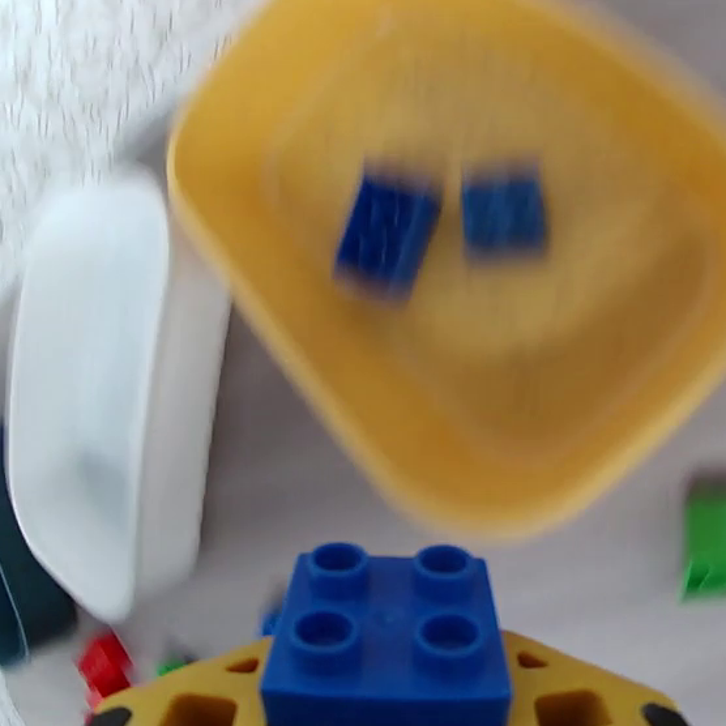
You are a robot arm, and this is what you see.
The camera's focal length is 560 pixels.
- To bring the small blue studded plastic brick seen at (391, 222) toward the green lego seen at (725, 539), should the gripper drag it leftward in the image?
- No
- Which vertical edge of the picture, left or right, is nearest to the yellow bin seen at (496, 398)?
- Right
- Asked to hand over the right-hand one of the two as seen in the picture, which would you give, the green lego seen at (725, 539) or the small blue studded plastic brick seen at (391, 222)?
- The green lego
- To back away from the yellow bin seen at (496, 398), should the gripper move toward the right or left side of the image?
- Left
